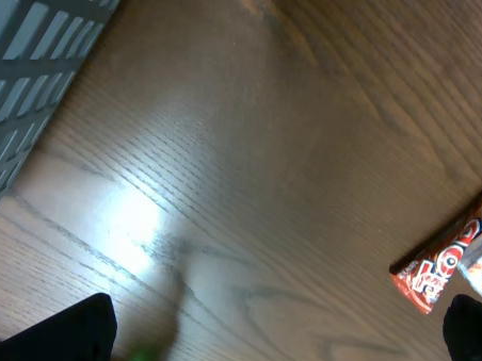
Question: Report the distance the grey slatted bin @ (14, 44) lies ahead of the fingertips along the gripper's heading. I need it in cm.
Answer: 9.2

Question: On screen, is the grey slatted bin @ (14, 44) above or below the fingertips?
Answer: above

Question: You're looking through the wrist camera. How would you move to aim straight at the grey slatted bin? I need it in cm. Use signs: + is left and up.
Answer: [+11.5, +6.5]

